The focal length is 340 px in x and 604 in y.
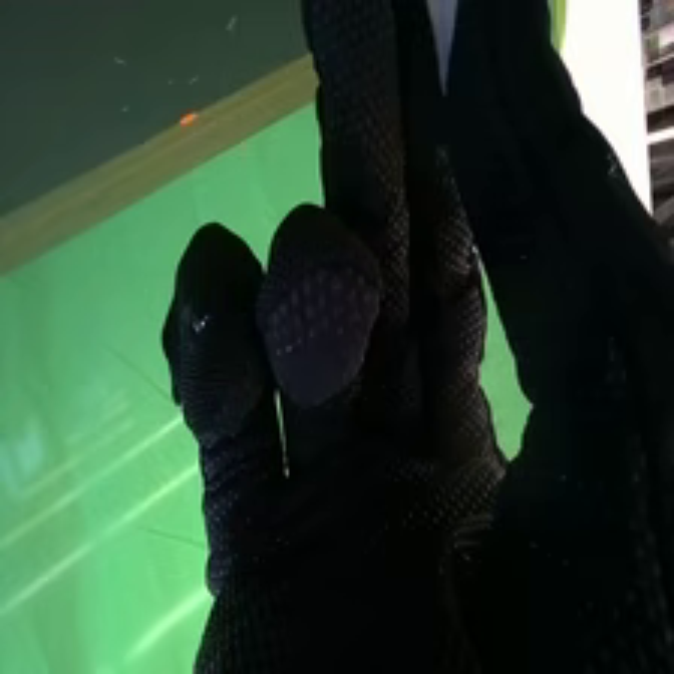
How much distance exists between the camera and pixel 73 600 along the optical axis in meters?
0.74

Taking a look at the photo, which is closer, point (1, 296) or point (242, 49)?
point (242, 49)

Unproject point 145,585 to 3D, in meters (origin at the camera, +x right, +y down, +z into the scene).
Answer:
(-0.451, 0.328, 0.783)

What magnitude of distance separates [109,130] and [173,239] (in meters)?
0.58

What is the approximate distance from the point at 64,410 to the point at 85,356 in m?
0.07

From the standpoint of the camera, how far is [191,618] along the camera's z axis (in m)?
0.82

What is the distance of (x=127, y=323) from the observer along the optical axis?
73.3 cm

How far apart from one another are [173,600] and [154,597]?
40mm

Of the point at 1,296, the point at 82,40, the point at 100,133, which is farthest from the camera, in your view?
the point at 1,296

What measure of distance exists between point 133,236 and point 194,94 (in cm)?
59.7

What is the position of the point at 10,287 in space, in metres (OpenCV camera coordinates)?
(-0.647, -0.052, 0.662)

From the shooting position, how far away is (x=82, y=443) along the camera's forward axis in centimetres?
72.2

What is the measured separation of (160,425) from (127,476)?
0.306 feet

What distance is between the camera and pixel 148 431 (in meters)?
0.76

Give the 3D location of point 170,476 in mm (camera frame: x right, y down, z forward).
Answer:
(-395, 186, 785)

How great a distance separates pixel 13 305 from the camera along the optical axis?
66.6 centimetres

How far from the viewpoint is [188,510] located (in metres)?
0.80

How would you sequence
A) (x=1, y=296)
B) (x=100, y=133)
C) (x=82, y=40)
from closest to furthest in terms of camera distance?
(x=82, y=40) < (x=100, y=133) < (x=1, y=296)

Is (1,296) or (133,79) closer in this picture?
(133,79)

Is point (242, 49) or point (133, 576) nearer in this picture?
point (242, 49)

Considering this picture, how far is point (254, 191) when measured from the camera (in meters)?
0.80

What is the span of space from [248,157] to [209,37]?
2.051 ft

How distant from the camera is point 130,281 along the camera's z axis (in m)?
0.73
